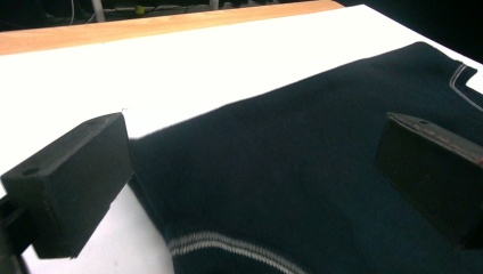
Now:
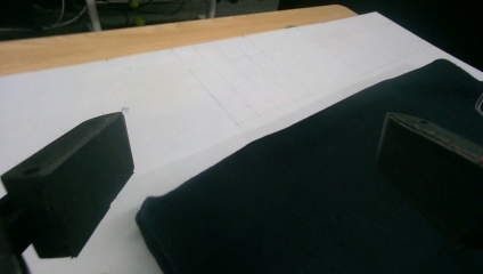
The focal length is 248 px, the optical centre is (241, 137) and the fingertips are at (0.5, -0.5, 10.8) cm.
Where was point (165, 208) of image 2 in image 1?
[146, 154]
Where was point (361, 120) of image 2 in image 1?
[333, 91]
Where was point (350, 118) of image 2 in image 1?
[322, 89]
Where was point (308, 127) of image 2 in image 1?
[279, 95]
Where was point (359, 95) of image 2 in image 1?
[333, 71]
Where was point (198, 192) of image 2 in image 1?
[174, 140]
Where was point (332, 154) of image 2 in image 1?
[301, 118]
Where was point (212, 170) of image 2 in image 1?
[188, 124]
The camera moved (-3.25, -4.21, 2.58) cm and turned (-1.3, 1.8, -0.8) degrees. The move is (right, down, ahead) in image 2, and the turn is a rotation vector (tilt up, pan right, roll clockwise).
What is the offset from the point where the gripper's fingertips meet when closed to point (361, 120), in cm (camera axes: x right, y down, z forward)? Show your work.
In image 1: (333, 91)
Lens distortion: small
Without the rotation = (333, 91) rotated by (1.3, -1.8, 0.8) degrees = (325, 87)
Disparity in x = 325 - 361 = -36 px
Pixels from centre = 325 - 241 = 84 px
Depth = (focal length · move right - pixels from centre · move ahead) / disparity = (248 · (-3.25) - 84 · 2.58) / (-36) = (-806 - 216.72) / (-36) = -1022.72 / (-36) = 28.4 cm
Right of the camera = (x - centre x) · depth / focal length = (361 - 241) · 28.4 / 248 = 13.7 cm
Down from the camera = (y - centre y) · depth / focal length = (120 - 137) · 28.4 / 248 = -1.9 cm
Offset = (right, down, depth) - fingertips = (13.7, -1.9, 28.4) - (0.5, -0.5, 10.8) = (13.2, -1.4, 17.6) cm
Is that point where the fingertips would close? no
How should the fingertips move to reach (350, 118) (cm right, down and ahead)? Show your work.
In image 1: (322, 89)
Lens distortion: small
Without the rotation = (322, 89) rotated by (1.3, -1.8, 0.8) degrees = (315, 85)
Disparity in x = 315 - 350 = -35 px
Pixels from centre = 315 - 241 = 74 px
Depth = (focal length · move right - pixels from centre · move ahead) / disparity = (248 · (-3.25) - 74 · 2.58) / (-35) = (-806 - 190.92) / (-35) = -996.92 / (-35) = 28.5 cm
Right of the camera = (x - centre x) · depth / focal length = (350 - 241) · 28.5 / 248 = 12.5 cm
Down from the camera = (y - centre y) · depth / focal length = (118 - 137) · 28.5 / 248 = -2.2 cm
Offset = (right, down, depth) - fingertips = (12.5, -2.2, 28.5) - (0.5, -0.5, 10.8) = (12.0, -1.7, 17.7) cm
Is that point where the fingertips would close? no
